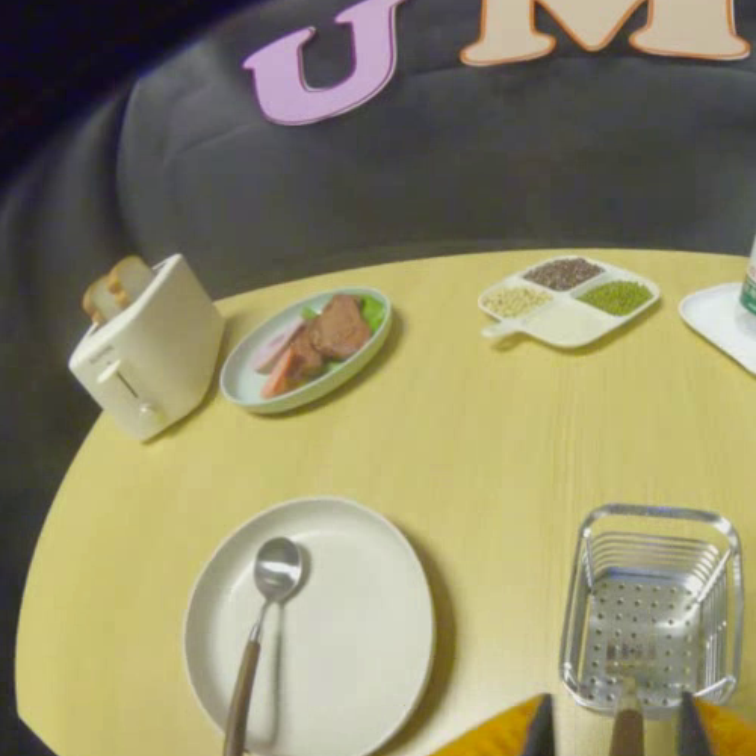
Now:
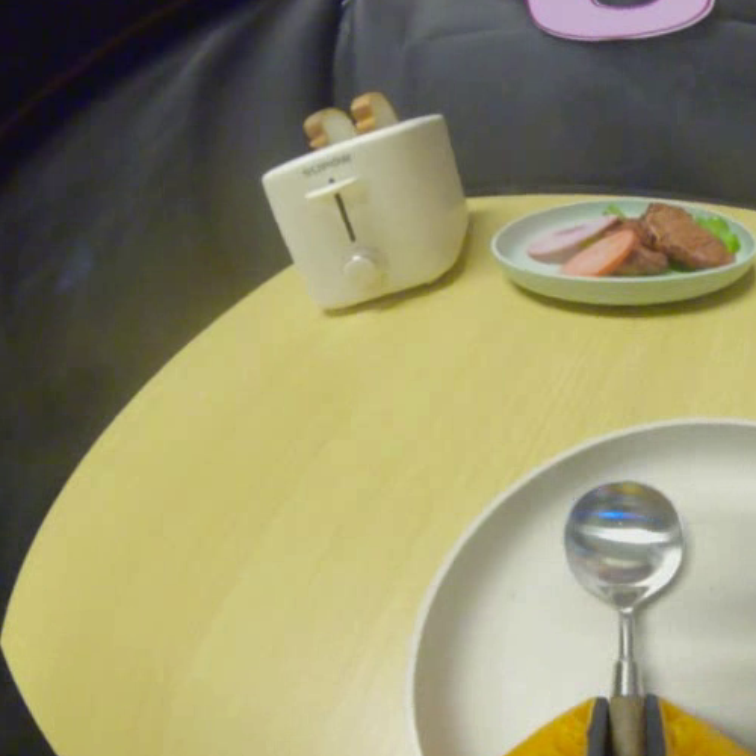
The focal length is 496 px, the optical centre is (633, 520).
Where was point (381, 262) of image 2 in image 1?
[158, 408]
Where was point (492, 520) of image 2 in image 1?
[214, 579]
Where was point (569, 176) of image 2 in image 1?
[308, 253]
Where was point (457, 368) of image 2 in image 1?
[211, 478]
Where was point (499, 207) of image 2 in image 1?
[251, 307]
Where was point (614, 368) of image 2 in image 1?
[285, 459]
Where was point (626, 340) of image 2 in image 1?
[295, 434]
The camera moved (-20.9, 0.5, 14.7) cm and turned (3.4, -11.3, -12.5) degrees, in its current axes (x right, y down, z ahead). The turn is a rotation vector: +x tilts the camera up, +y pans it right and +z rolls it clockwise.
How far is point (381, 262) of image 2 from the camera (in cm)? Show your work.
In image 1: (158, 408)
Lens distortion: too large to triangulate
Depth ≈ 30.1 cm
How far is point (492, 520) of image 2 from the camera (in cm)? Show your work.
In image 1: (214, 579)
Lens distortion: too large to triangulate
Depth ≈ 18.0 cm
